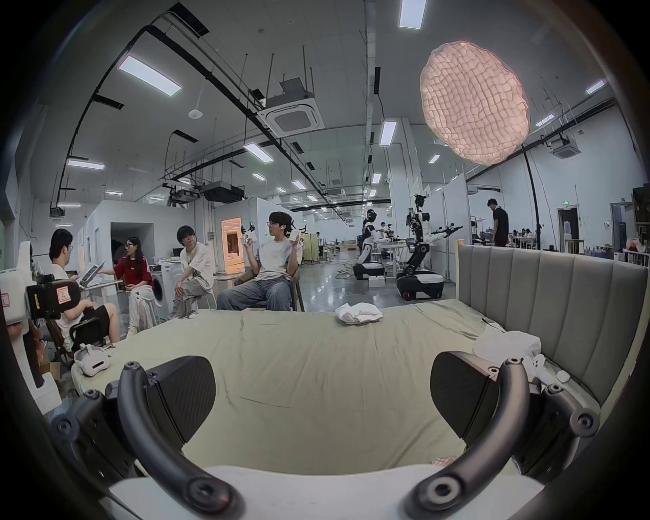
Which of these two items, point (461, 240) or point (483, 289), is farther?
point (461, 240)

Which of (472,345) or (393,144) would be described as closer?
(472,345)

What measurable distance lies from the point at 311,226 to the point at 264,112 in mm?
5300

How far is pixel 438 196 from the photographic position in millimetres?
3228

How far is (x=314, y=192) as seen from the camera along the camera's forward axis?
7985 mm

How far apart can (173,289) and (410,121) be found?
7.930 meters

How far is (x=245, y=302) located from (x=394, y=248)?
3.461 m

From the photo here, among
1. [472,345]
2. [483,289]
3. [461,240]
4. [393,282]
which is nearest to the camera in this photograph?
[472,345]

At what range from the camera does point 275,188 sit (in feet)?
25.765

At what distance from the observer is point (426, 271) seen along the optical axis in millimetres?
2793

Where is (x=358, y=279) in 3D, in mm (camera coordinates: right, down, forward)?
(750, 443, 4360)

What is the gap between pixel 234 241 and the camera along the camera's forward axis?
7.517 meters

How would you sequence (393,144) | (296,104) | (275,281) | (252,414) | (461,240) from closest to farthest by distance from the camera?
1. (252,414)
2. (461,240)
3. (275,281)
4. (296,104)
5. (393,144)

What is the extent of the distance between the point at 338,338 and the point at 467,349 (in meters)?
0.552

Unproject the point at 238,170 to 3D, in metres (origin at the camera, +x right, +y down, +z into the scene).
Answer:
(-3.612, -3.747, 6.942)

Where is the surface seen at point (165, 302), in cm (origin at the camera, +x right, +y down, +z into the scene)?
(-227.1, 59.2, 207.8)

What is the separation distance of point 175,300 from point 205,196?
6.307 meters

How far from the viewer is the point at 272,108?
2.525 metres

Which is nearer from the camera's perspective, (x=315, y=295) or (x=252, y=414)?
(x=252, y=414)

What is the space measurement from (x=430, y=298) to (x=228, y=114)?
6789 mm

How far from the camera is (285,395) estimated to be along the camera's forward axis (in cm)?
47.0

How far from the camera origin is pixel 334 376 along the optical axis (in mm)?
555

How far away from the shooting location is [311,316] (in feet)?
3.676
